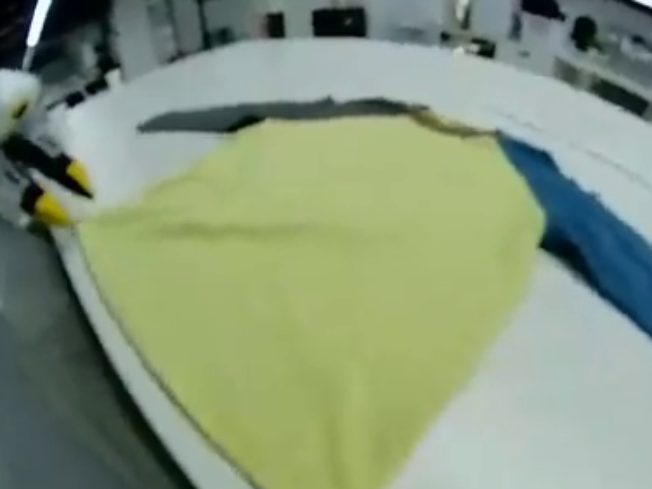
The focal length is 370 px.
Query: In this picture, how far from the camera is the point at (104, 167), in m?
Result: Around 0.457 m
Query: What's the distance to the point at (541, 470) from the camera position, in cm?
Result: Around 11.9 cm
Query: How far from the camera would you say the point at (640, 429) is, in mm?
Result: Around 122 mm
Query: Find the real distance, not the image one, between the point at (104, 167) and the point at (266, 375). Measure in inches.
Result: Around 17.7 in
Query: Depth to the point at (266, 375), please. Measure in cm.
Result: Around 17.1 cm
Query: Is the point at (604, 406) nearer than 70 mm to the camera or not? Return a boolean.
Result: False
